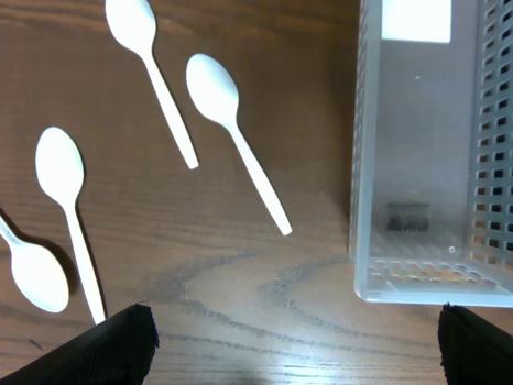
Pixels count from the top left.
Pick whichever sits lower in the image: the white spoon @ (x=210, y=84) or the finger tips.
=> The finger tips
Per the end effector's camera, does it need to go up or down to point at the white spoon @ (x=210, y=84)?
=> Up
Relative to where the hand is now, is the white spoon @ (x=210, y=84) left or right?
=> Left
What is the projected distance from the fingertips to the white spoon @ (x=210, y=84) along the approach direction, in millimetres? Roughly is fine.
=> ~239 mm
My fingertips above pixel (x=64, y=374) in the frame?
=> Yes
